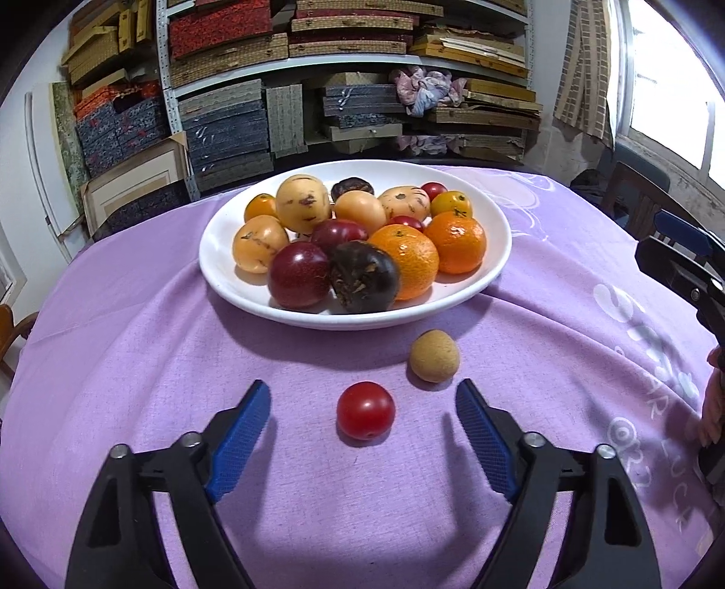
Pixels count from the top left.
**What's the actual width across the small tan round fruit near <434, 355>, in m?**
I'd say 0.027 metres.

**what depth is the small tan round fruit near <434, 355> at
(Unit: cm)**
It's about 13.4 centimetres away.

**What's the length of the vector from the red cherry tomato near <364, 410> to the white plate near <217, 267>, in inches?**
Approximately 5.7 inches.

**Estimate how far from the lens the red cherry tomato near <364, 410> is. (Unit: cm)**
11.4 centimetres from the camera.

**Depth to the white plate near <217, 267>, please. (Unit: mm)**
I'd say 181 millimetres.

